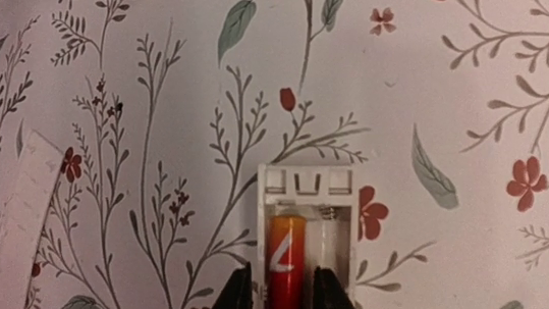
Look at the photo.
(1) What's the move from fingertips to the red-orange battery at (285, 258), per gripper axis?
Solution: Right: 0.1 cm; up: 1.1 cm; back: 0.0 cm.
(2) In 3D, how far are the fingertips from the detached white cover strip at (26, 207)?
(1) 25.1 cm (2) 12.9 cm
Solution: (2)
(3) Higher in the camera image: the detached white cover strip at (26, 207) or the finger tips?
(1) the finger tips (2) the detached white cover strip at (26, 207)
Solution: (2)
